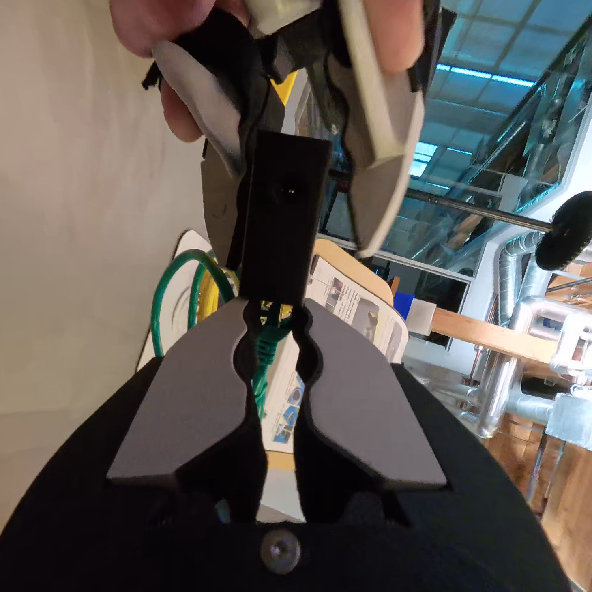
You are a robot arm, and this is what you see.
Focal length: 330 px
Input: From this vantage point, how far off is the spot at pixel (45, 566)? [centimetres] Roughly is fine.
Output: 4 centimeters
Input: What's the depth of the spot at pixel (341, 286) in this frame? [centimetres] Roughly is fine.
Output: 52 centimeters
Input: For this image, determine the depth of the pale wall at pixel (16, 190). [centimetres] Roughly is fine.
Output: 21 centimeters
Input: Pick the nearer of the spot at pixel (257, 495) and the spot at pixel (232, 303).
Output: the spot at pixel (232, 303)
